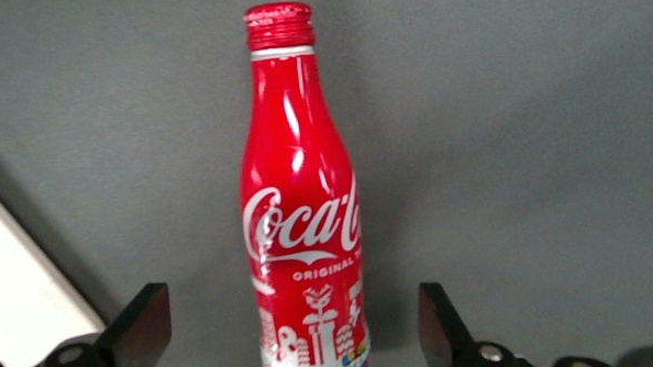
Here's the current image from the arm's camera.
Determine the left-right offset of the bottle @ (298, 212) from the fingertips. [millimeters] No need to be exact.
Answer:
3 millimetres right
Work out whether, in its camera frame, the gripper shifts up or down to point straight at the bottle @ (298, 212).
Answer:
up
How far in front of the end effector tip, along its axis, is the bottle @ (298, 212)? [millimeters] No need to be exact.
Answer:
13 millimetres
